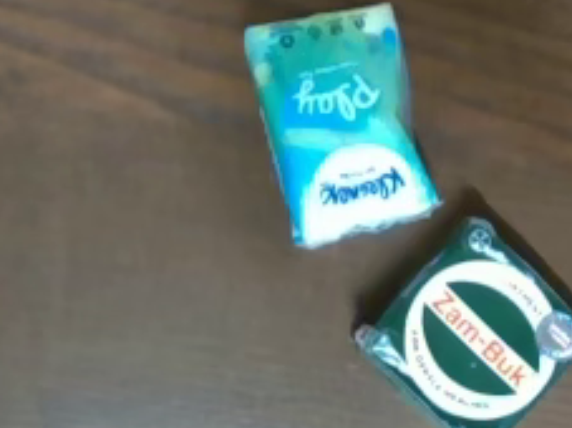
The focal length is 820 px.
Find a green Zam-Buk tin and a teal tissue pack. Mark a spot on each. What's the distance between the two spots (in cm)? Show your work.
Green Zam-Buk tin: pixel (474, 338), depth ~ 29.0 cm
Teal tissue pack: pixel (328, 56), depth ~ 27.4 cm
Difference across the image ~ 10.7 cm
Depth difference = 29.0 - 27.4 = 1.6 cm
Distance = sqrt(difference across the image**2 + depth difference**2) = sqrt(10.7**2 + 1.6**2) = 10.8 cm
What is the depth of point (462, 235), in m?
0.289
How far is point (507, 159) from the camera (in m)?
0.316
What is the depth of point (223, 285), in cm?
30.3
